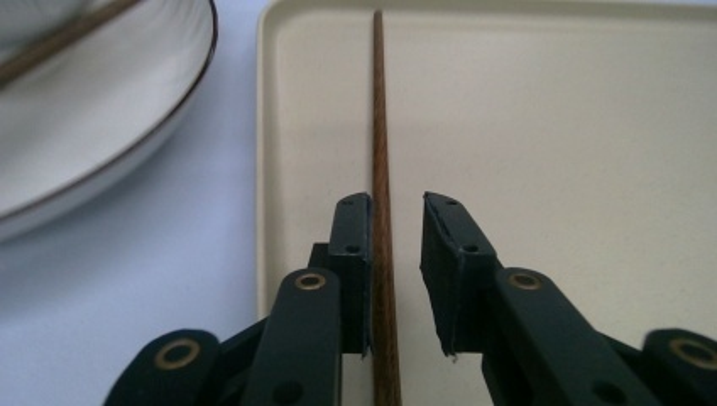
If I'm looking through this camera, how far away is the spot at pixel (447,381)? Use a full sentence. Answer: The z-distance from the camera to the spot at pixel (447,381) is 10.9 centimetres.
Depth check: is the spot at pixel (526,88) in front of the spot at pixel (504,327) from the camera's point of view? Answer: Nope.
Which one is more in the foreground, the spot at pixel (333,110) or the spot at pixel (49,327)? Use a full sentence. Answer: In the depth comparison of the spot at pixel (333,110) and the spot at pixel (49,327), the closer one is the spot at pixel (49,327).
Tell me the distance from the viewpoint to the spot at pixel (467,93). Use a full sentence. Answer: From the lens, the spot at pixel (467,93) is about 18.0 centimetres away.
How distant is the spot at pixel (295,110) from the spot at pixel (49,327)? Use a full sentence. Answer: Taking depth into account, the spot at pixel (49,327) and the spot at pixel (295,110) are 11.3 centimetres apart.
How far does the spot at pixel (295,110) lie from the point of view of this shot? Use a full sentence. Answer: The scene depth at the spot at pixel (295,110) is 16.0 centimetres.
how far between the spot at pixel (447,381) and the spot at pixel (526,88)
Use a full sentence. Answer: A string stretched from the spot at pixel (447,381) to the spot at pixel (526,88) would measure 15.0 centimetres.
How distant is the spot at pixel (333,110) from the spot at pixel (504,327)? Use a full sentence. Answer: The spot at pixel (504,327) and the spot at pixel (333,110) sit about 12.3 centimetres from each other.
